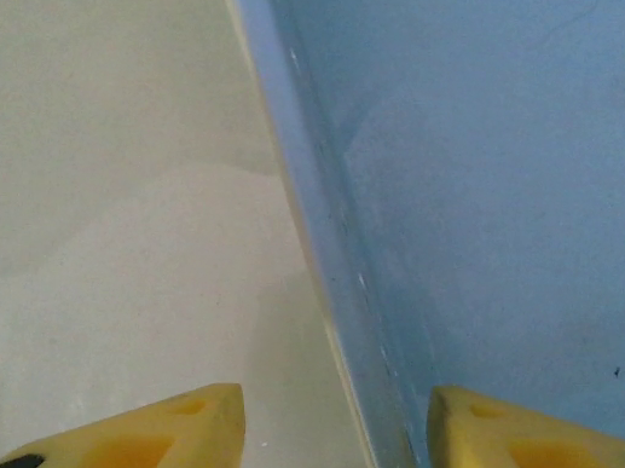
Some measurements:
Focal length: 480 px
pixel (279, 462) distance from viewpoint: 0.162m
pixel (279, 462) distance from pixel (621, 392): 0.118m
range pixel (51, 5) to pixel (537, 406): 0.212m
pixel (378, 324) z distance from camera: 0.158m
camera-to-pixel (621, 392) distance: 0.155m
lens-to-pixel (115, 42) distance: 0.159m
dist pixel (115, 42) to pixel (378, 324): 0.128m
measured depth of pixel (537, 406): 0.157m
